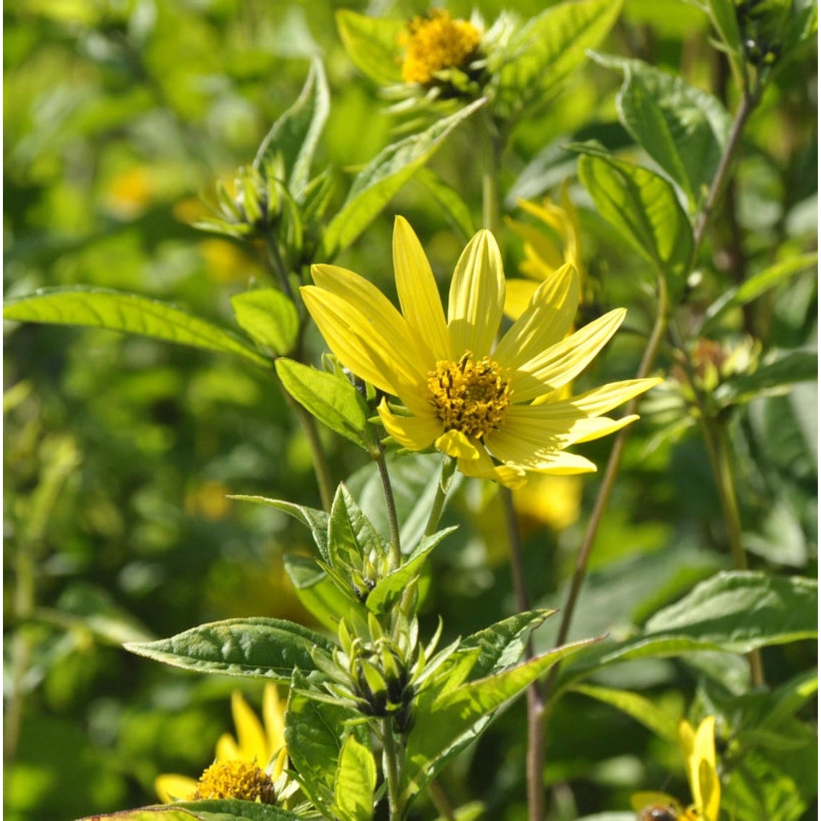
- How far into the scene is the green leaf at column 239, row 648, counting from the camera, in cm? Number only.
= 29.8
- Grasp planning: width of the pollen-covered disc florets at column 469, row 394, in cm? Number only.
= 1.6
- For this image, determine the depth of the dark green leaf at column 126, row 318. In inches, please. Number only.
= 13.4
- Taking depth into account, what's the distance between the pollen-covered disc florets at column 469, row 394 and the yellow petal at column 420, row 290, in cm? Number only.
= 2.2
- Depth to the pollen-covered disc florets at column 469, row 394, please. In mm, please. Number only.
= 327
